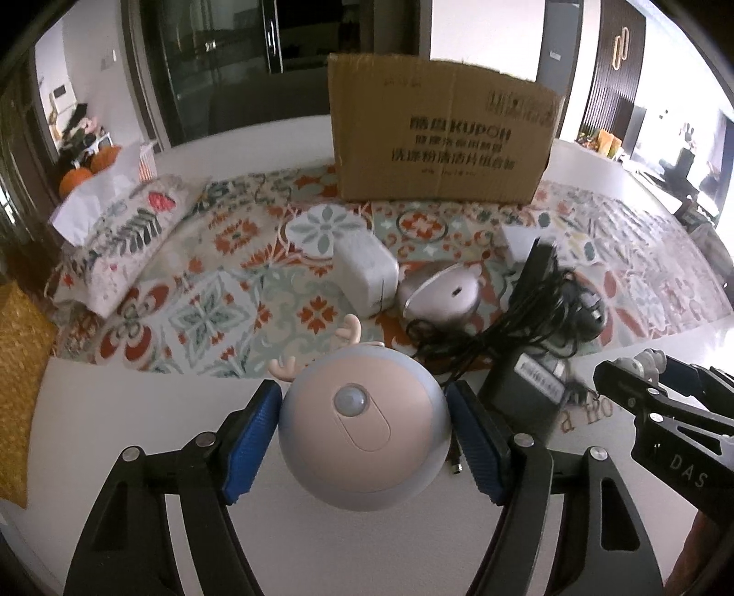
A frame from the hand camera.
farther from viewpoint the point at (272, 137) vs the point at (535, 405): the point at (272, 137)
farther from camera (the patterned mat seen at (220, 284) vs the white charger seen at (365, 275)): the patterned mat
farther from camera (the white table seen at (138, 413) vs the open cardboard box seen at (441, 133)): the open cardboard box
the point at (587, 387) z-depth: 16 cm
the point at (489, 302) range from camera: 21 cm
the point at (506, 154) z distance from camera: 23 cm
